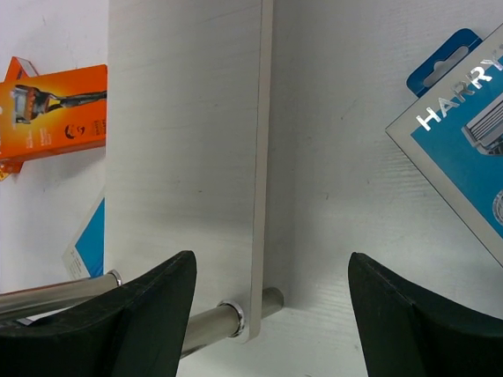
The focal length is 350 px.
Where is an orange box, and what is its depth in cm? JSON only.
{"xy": [46, 114], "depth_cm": 44.6}
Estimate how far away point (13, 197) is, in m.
0.642
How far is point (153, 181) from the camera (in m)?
0.332
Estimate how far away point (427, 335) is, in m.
0.072
